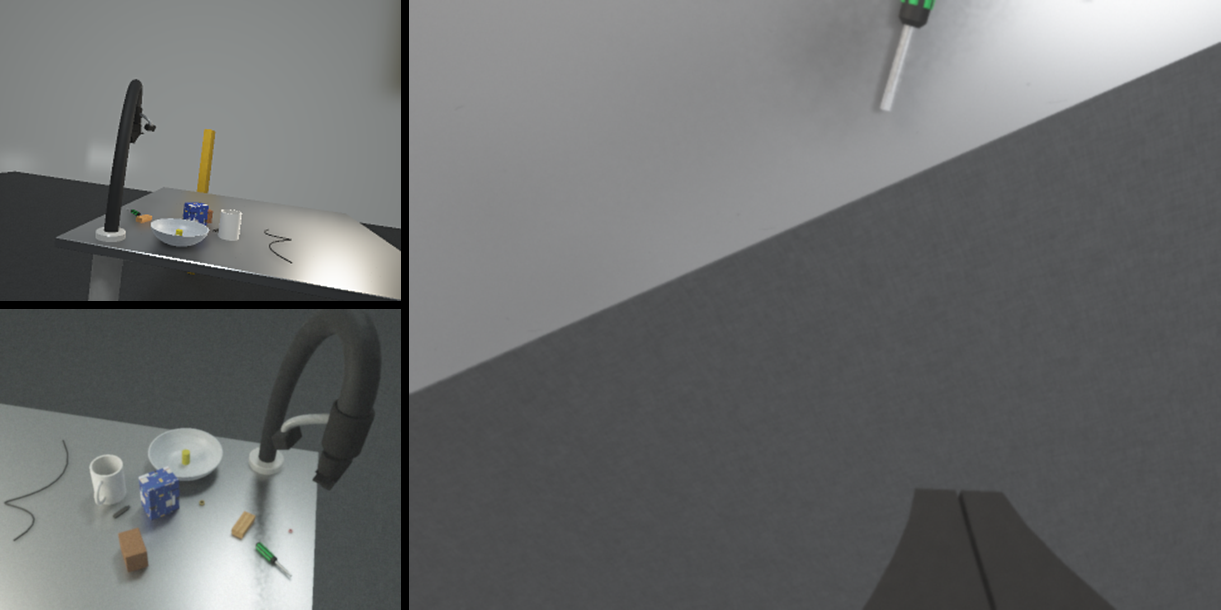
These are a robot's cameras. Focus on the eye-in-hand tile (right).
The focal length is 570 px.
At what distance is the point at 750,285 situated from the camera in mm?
1200

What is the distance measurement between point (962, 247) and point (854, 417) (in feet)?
1.556

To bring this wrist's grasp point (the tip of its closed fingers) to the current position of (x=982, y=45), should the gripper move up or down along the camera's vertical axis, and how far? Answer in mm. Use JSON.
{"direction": "up", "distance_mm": 174}

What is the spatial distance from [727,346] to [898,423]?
44.2 cm

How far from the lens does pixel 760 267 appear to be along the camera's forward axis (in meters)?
1.181

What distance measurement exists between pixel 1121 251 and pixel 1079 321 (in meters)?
0.166

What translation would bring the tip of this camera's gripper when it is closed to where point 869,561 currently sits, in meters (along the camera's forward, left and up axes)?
(1.478, -0.127, -0.668)

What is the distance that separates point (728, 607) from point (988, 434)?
0.940 metres

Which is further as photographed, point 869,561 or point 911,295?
point 869,561

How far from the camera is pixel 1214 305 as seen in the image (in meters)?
1.180

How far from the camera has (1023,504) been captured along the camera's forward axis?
1.449 meters

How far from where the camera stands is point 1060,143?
1.045 m

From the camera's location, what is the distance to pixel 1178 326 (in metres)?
1.204

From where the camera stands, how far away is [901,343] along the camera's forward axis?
1.250 meters

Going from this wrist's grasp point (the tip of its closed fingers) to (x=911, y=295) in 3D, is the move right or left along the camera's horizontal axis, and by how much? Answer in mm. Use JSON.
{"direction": "right", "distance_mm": 183}

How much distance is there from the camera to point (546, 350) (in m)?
1.295

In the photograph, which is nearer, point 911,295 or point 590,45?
point 590,45

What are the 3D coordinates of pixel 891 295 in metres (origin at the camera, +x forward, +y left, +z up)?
(1.198, -0.158, 0.020)

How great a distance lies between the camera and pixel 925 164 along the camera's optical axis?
0.343 metres

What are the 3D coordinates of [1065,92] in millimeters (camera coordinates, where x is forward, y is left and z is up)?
(322, -141, 120)

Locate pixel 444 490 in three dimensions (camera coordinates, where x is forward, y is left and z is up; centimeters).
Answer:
(150.4, 97.8, -48.6)

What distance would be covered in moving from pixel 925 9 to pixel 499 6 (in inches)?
9.12

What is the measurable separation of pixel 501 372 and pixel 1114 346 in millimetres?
1382

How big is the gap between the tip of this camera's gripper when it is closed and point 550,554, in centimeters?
182.0

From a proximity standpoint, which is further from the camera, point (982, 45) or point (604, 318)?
point (604, 318)

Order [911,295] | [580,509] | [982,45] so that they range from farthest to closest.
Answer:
[580,509]
[911,295]
[982,45]

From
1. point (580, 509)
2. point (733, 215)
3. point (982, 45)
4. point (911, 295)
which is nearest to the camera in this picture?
point (982, 45)
